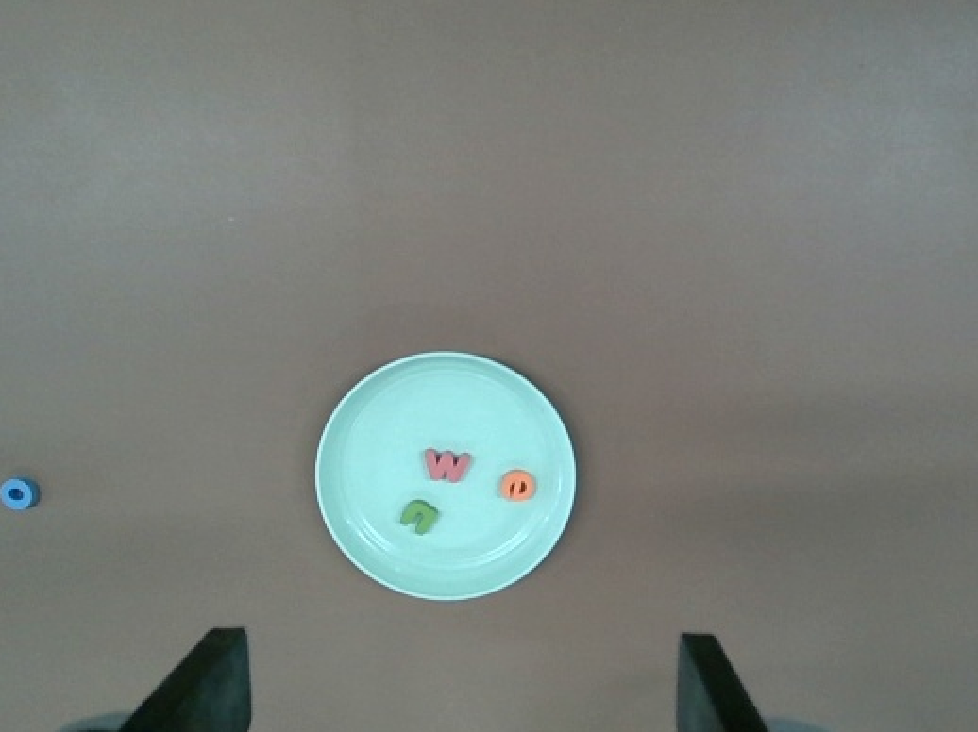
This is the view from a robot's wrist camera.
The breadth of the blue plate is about 7.8 inches.
